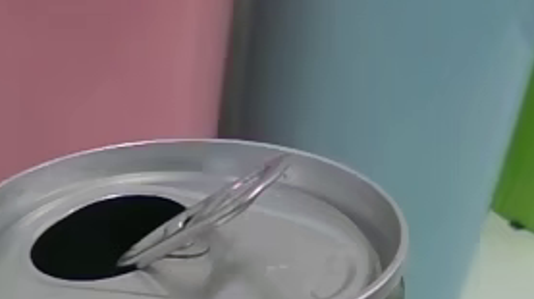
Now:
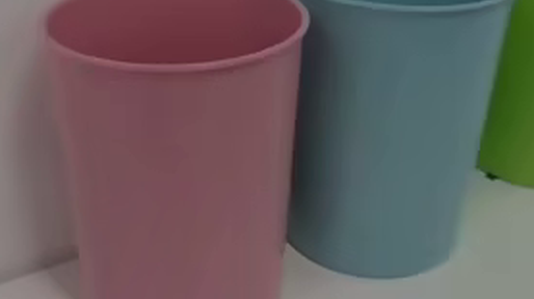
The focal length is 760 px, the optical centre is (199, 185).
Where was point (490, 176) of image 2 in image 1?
[516, 225]
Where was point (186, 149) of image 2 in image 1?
[14, 40]
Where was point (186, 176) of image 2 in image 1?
[16, 91]
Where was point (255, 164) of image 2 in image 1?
[139, 94]
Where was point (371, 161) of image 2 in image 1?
[341, 146]
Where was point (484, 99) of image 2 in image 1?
[520, 76]
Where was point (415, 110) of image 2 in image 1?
[413, 70]
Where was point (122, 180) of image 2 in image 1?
out of view
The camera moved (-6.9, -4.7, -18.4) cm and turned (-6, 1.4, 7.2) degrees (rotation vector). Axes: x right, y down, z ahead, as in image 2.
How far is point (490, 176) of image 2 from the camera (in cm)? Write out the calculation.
In image 1: (516, 225)
Lens distortion: small
With the camera's turn undone = (516, 225) rotated by (6, -1.4, -7.2) degrees = (493, 107)
Shift in y = 107 - 176 = -69 px
Pixels from centre = 107 - 185 = -78 px
Depth = (focal length * move down - pixels from centre * move ahead) / shift = (760 * (-4.7) - (-78) * (-18.4)) / (-69) = (-3572 - 1435.2) / (-69) = -5007.2 / (-69) = 72.6 cm
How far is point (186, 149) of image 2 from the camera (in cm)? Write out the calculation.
In image 1: (14, 40)
Lens distortion: small
With the camera's turn undone = (14, 40) rotated by (6, -1.4, -7.2) degrees = (-33, -19)
Shift in x = -33 - 186 = -219 px
Pixels from centre = -33 - 199 = -232 px
Depth = (focal length * move right - pixels from centre * move ahead) / shift = (760 * (-6.9) - (-232) * (-18.4)) / (-219) = (-5244 - 4268.8) / (-219) = -9512.8 / (-219) = 43.4 cm
